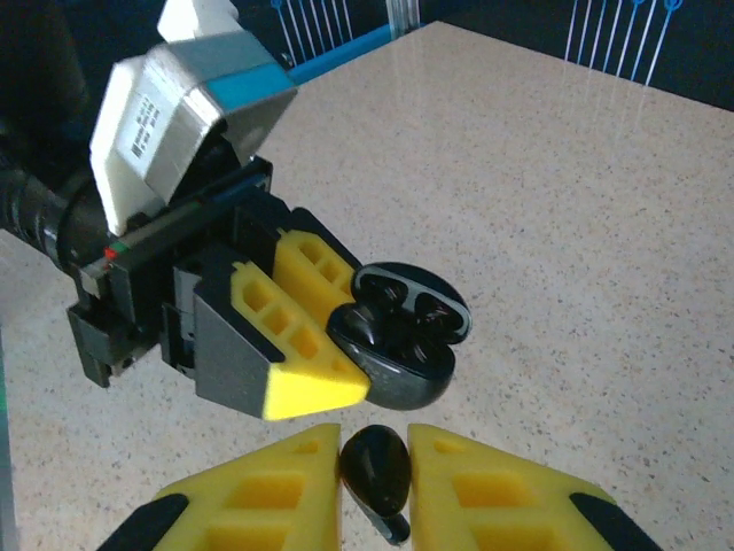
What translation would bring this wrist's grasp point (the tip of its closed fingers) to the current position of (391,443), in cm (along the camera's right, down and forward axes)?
(0.3, -0.4, -1.0)

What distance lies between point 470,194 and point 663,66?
0.270 meters

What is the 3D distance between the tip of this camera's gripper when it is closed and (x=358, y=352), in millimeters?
64

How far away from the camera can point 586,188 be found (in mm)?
412

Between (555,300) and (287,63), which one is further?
(287,63)

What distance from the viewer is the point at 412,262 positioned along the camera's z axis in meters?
0.391

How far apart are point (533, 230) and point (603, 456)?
195 millimetres

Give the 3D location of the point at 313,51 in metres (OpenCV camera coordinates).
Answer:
(-0.091, -0.377, 0.735)

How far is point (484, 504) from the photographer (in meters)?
0.072

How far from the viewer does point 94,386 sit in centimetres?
36.3

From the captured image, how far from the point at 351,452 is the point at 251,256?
4.57 inches

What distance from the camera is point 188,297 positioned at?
15.4 centimetres

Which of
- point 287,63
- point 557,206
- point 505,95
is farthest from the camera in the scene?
point 287,63

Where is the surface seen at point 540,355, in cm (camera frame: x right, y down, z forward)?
(12.0, 5.2, 31.2)

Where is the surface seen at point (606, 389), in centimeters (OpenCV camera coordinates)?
(15.4, 7.1, 28.8)

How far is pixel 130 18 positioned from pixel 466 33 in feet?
1.540

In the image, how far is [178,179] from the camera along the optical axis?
0.122 metres

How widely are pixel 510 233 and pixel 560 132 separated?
163 mm

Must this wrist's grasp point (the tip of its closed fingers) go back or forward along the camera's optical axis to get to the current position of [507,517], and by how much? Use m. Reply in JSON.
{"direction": "back", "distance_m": 0.035}

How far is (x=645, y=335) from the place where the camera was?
307 millimetres

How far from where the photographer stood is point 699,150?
1.374 ft

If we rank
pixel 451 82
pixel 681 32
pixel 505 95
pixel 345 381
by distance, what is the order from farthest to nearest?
pixel 451 82, pixel 505 95, pixel 681 32, pixel 345 381

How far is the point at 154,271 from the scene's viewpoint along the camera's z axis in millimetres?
148

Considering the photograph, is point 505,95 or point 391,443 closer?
point 391,443

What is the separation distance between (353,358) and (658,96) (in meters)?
0.513

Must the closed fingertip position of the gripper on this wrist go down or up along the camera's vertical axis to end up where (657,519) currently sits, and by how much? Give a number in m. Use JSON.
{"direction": "down", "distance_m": 0.093}
